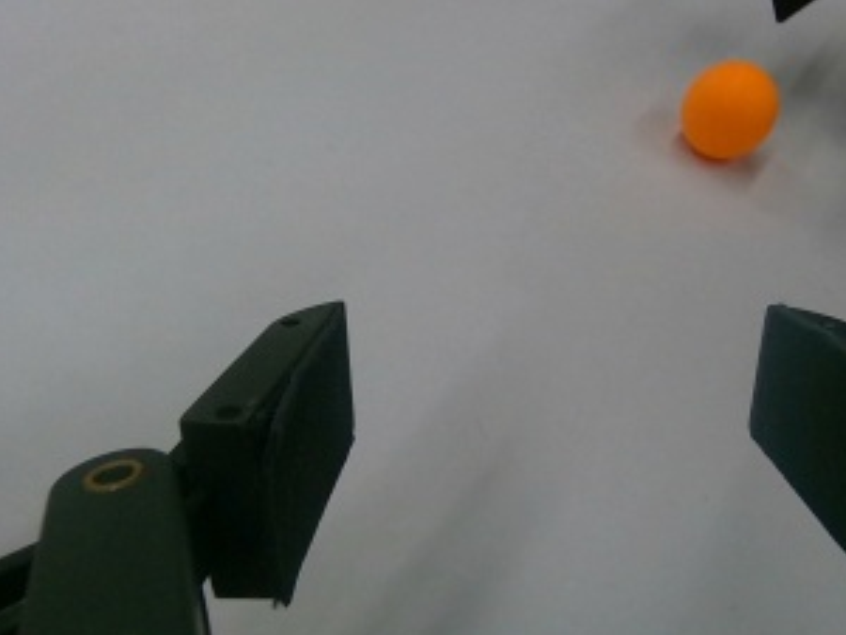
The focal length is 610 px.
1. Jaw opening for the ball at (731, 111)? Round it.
0.04 meters
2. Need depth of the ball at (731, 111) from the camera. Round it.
0.25 meters
